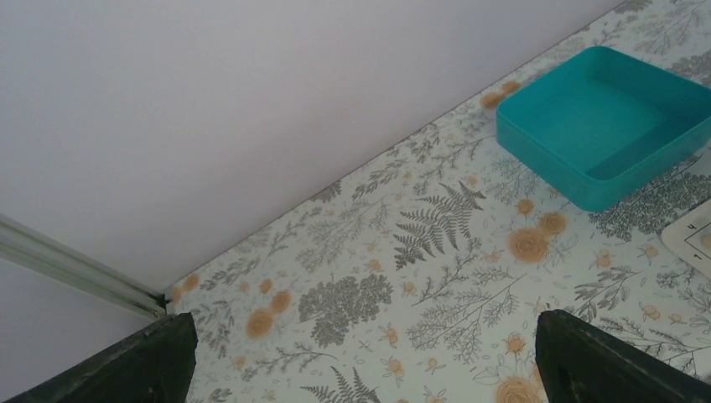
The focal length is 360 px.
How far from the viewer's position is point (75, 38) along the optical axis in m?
0.340

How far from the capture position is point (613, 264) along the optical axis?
0.393m

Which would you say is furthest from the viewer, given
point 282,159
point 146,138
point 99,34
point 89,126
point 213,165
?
point 282,159

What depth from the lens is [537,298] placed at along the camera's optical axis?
1.310ft

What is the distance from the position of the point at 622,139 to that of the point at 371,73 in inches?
13.63

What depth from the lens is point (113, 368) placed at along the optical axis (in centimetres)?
6.6

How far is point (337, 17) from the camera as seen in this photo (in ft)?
1.426

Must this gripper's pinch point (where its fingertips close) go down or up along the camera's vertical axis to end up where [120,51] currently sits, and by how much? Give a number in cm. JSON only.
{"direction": "up", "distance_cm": 18.4}

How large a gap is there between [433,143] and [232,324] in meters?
0.403

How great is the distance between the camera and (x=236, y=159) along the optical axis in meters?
0.507

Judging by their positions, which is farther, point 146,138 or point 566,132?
point 566,132

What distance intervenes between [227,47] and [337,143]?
215 millimetres

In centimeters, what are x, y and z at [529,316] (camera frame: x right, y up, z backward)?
(18.7, -12.5, -39.2)

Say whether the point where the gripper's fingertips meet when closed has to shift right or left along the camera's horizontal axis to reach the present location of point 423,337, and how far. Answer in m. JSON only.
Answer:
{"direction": "right", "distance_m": 0.075}

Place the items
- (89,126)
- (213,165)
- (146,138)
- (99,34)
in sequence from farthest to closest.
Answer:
(213,165) → (146,138) → (89,126) → (99,34)

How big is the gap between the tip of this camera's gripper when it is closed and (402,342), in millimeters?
354

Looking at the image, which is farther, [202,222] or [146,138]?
[202,222]

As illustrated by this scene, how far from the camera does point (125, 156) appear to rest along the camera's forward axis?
43.7 cm

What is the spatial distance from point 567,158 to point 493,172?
0.311 ft

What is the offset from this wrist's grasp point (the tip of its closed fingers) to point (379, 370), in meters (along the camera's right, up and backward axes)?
(0.024, -0.158, -0.315)

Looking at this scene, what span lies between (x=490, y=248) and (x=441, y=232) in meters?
0.065

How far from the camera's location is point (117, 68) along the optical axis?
37.1 centimetres

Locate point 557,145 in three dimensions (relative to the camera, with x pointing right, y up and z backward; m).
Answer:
(0.277, 0.075, -0.496)

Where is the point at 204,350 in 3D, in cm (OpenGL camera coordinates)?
(-21.1, -20.7, -49.8)

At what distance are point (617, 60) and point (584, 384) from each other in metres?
0.571

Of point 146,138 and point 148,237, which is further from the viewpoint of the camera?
point 148,237

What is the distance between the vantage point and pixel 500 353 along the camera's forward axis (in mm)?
381
